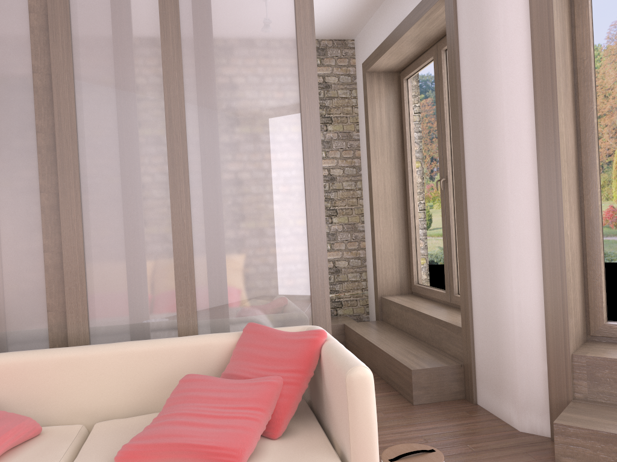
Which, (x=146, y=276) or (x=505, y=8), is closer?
(x=146, y=276)

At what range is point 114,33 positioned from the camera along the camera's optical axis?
271 centimetres

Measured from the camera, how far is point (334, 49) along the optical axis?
19.0 ft

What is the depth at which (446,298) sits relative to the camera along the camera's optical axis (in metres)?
4.66

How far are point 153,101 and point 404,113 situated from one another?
10.5 ft

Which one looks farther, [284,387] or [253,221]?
[253,221]

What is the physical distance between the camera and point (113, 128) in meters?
2.71

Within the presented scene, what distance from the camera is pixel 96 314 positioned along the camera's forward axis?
270 cm

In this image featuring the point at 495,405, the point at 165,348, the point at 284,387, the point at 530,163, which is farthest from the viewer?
the point at 495,405

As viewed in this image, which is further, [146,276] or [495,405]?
[495,405]

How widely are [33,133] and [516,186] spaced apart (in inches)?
102

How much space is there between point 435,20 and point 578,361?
266 centimetres

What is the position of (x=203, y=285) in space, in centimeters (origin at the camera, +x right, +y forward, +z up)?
(-54, 275, -28)

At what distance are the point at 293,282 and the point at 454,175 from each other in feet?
4.86

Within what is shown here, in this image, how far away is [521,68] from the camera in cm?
297

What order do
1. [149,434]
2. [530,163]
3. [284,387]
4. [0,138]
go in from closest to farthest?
[149,434] → [284,387] → [0,138] → [530,163]

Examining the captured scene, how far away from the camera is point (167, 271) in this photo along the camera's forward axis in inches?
109

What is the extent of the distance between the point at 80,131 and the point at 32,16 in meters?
0.62

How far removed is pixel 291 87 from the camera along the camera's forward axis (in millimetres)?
2834

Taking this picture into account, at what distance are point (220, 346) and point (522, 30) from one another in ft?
7.67

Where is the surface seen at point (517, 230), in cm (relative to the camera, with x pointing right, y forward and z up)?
(118, 302, 0)

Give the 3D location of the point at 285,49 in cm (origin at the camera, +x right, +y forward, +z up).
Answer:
(-12, 283, 96)

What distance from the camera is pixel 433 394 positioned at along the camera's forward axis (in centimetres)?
361
